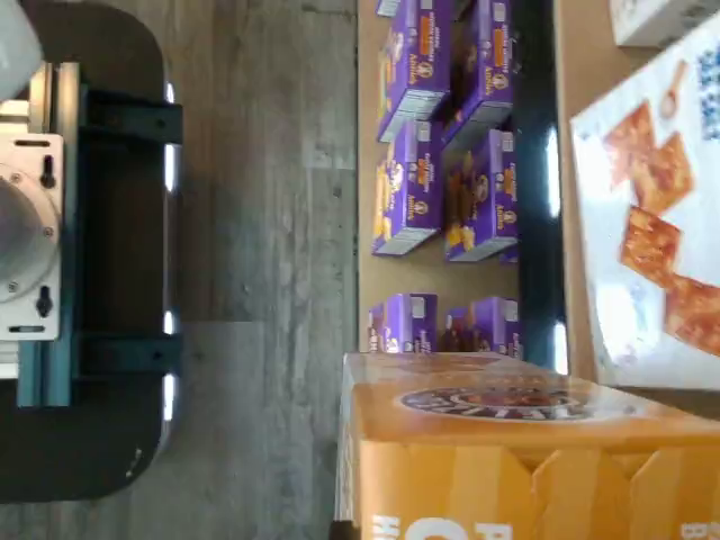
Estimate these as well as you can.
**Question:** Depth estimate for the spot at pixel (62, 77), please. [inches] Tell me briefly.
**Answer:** From the viewpoint of this photo, the spot at pixel (62, 77) is 25.5 in away.

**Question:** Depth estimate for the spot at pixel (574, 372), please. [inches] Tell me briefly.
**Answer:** From the viewpoint of this photo, the spot at pixel (574, 372) is 14.0 in away.

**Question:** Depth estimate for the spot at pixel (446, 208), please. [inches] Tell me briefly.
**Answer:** From the viewpoint of this photo, the spot at pixel (446, 208) is 40.2 in away.

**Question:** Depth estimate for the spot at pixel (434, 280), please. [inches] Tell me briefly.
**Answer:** From the viewpoint of this photo, the spot at pixel (434, 280) is 40.4 in away.

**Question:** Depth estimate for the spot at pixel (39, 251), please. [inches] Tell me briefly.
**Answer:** From the viewpoint of this photo, the spot at pixel (39, 251) is 23.7 in away.

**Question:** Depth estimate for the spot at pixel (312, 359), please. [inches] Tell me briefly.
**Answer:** From the viewpoint of this photo, the spot at pixel (312, 359) is 41.2 in away.

